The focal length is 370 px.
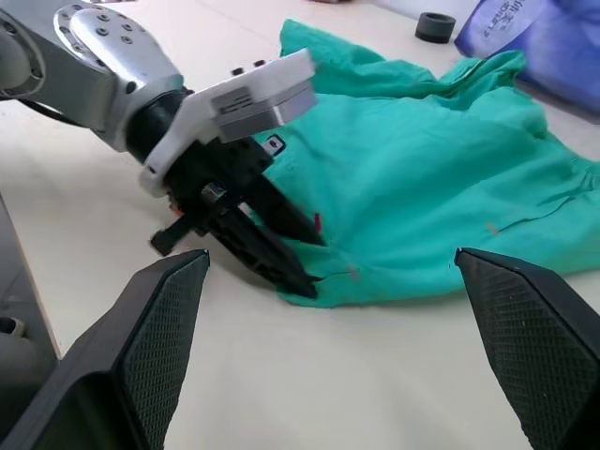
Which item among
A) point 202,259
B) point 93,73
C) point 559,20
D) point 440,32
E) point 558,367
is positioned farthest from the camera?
point 440,32

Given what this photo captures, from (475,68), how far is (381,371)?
1.200 feet

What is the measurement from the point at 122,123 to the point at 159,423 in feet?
0.60

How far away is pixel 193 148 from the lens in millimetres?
189

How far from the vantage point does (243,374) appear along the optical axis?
17.1cm

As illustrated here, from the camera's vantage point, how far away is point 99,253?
0.22 m

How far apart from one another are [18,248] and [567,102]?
58.3 cm

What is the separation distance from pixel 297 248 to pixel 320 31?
0.29 m

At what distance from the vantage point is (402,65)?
404 millimetres

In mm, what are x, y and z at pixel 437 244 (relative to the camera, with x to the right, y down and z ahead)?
(91, 12, 237)

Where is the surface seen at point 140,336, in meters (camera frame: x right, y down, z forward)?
(-0.026, 0.019, 0.062)

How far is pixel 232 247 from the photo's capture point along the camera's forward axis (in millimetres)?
211

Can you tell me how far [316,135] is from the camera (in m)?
0.31

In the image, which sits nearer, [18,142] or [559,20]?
[18,142]

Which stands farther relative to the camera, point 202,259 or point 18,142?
point 18,142

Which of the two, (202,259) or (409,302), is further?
(409,302)

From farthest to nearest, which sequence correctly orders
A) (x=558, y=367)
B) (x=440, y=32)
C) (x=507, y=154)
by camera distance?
(x=440, y=32) > (x=507, y=154) > (x=558, y=367)

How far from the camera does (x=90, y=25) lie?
19.6cm

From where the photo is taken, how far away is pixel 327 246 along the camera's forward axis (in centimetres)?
22.6

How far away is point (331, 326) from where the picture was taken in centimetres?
19.3

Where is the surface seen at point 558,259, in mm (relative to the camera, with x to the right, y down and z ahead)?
(171, 22, 239)

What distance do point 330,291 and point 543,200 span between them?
0.20 meters
